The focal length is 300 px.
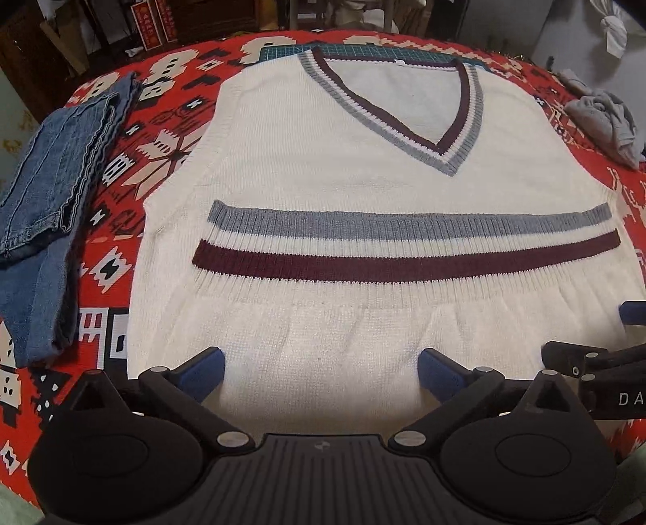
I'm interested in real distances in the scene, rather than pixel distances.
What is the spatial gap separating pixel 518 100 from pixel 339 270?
300 millimetres

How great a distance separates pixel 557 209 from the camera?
0.182 meters

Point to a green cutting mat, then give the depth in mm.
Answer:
(388,55), 266 mm

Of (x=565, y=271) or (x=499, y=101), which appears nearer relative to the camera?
(x=565, y=271)

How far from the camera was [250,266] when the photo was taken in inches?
6.36

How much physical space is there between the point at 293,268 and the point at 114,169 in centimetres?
19.6

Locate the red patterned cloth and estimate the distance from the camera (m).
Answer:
[162, 133], 0.218 m

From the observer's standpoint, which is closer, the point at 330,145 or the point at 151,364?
the point at 151,364

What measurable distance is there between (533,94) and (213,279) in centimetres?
43.5

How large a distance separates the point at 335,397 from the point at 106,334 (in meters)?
0.148

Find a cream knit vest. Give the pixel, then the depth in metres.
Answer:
(343, 190), 0.182 metres

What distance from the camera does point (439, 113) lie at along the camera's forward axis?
219mm

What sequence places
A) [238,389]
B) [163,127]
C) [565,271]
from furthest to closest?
1. [163,127]
2. [565,271]
3. [238,389]

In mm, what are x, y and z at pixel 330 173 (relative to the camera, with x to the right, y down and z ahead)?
(5, -70, 187)

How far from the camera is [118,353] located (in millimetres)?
152

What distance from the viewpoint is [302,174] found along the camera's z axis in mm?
186

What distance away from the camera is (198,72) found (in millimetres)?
257

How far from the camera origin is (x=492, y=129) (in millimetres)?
216

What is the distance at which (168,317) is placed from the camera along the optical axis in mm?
150

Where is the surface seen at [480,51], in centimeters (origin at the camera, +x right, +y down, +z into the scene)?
(23.7, -34.7, 30.2)
